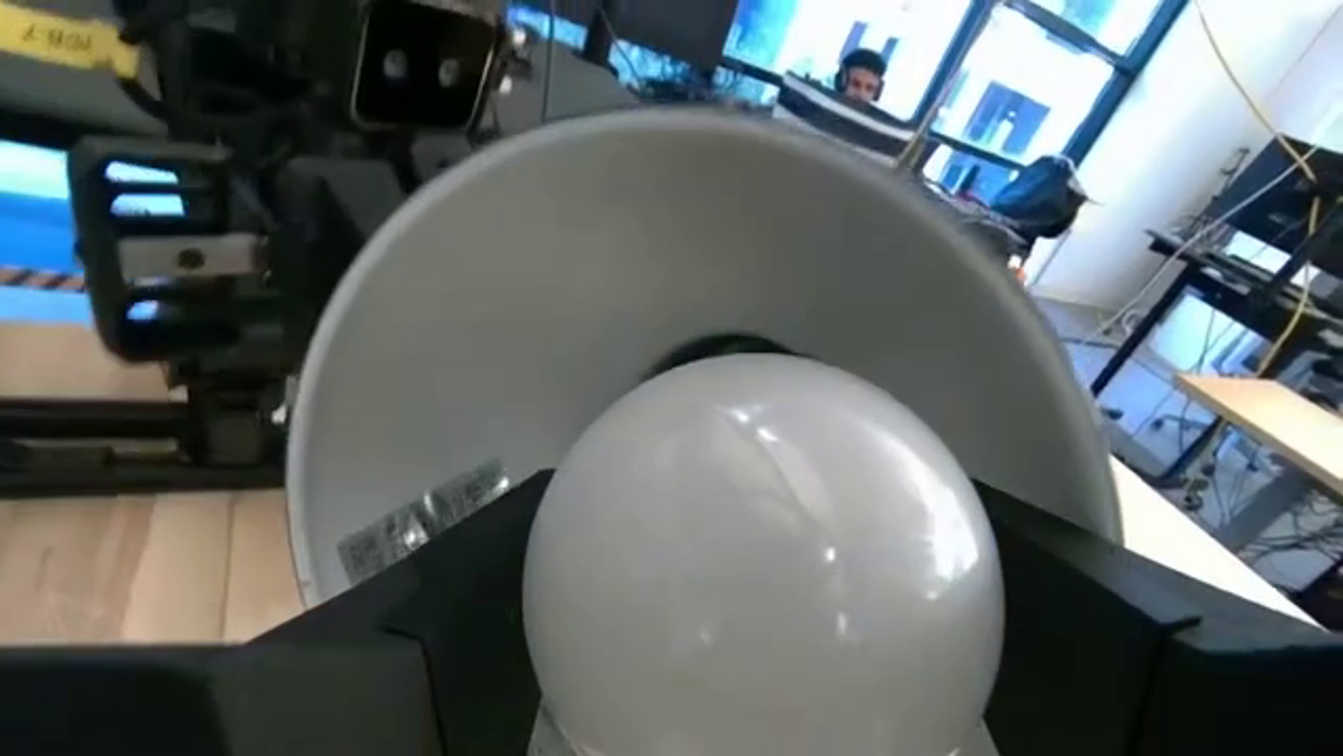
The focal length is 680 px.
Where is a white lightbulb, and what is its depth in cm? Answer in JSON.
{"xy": [756, 526], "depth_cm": 6.9}
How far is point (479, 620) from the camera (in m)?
0.069
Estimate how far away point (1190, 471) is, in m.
2.679
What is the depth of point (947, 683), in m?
0.068
